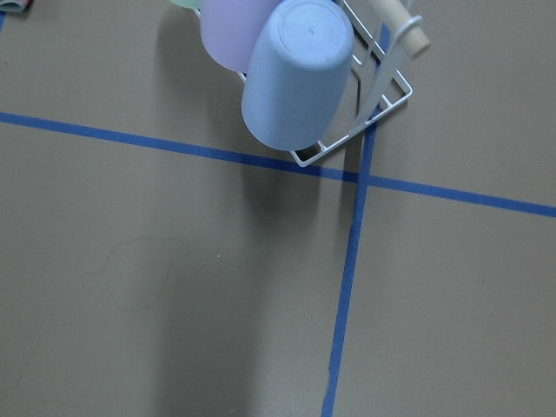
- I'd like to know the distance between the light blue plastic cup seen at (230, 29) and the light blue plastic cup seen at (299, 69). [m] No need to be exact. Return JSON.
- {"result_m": 0.09}
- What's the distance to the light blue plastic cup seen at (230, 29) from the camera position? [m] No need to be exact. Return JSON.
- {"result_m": 0.30}
